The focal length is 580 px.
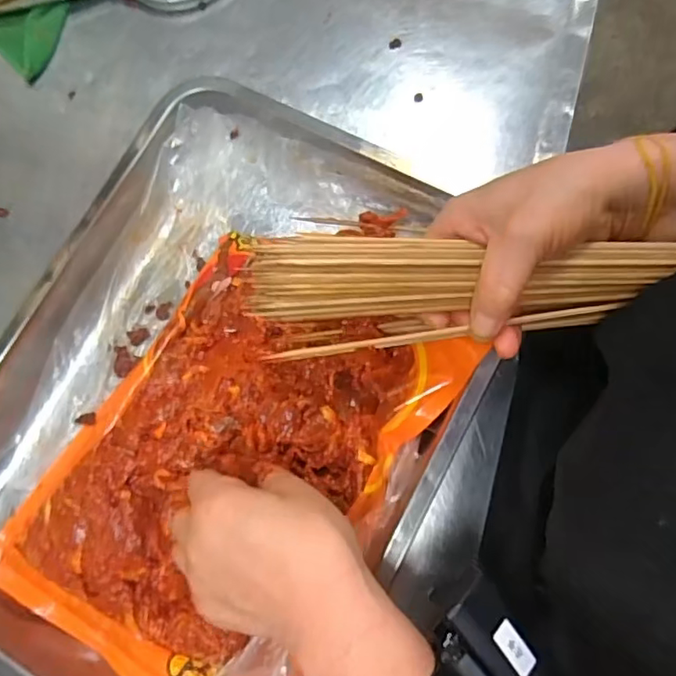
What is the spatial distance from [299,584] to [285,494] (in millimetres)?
44

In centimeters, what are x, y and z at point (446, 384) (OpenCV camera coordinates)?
(6.8, 2.9, 36.2)

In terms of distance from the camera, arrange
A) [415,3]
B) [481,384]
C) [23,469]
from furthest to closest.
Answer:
[415,3] → [23,469] → [481,384]

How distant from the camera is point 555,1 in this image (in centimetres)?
45.0

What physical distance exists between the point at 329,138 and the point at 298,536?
26.1 cm

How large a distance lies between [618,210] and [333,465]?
227mm

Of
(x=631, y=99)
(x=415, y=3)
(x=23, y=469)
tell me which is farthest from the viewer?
(x=631, y=99)

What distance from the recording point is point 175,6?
0.486 metres

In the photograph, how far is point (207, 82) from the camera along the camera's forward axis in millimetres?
412

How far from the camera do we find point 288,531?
281 millimetres

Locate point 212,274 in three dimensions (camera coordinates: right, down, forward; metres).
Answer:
(-0.086, -0.044, 0.399)

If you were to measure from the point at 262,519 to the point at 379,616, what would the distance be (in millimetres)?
69

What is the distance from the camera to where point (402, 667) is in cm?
25.8

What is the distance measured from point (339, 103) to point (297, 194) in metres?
0.091

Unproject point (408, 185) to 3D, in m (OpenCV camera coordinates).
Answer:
(0.046, -0.100, 0.378)

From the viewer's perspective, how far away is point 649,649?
206 millimetres

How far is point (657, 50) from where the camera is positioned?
3.654 ft

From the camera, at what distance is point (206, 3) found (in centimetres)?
48.8

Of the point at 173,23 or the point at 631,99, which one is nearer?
the point at 173,23

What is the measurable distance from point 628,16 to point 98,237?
1.161m

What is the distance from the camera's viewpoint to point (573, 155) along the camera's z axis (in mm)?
289

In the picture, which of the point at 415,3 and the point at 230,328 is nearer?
the point at 230,328

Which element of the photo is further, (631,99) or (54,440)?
(631,99)
